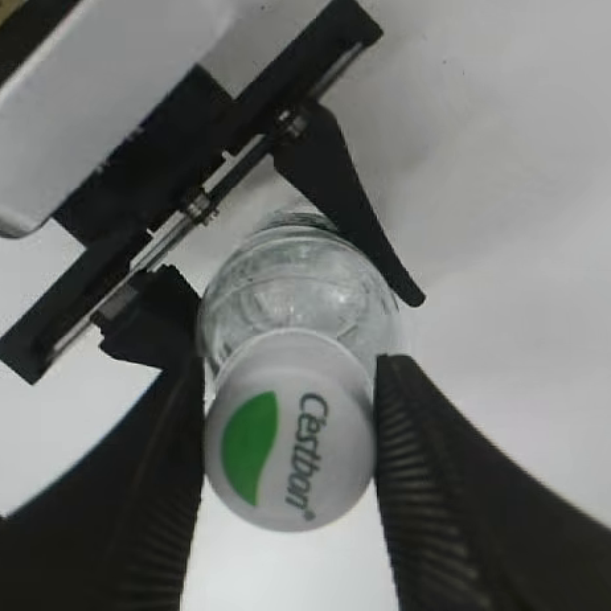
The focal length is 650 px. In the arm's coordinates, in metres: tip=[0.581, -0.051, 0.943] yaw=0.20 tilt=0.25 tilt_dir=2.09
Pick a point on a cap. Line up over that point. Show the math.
Cap: at (287, 450)
Spot straight below the gripper: (291, 405)
Error right in the picture ≈ 0.000 m
Error up in the picture ≈ -0.005 m
Picture right, in the arm's axes = (cos(yaw), sin(yaw)) = (cos(0.20), sin(0.20)) = (0.980, 0.199)
Picture up, in the arm's axes = (-sin(yaw), cos(yaw)) = (-0.199, 0.980)
Move = error right · picture right + error up · picture up = 0.000 · (0.980, 0.199) + (-0.005) · (-0.199, 0.980) = (0.001, -0.005) m
Goal = tip + move = (0.581, -0.051) + (0.001, -0.005) = (0.582, -0.056) m
Distance to move = √(0.001² + (-0.005)²) = 0.005 m
Lined up before moving (within 0.02 m)? 0.005 < 0.02, so yes
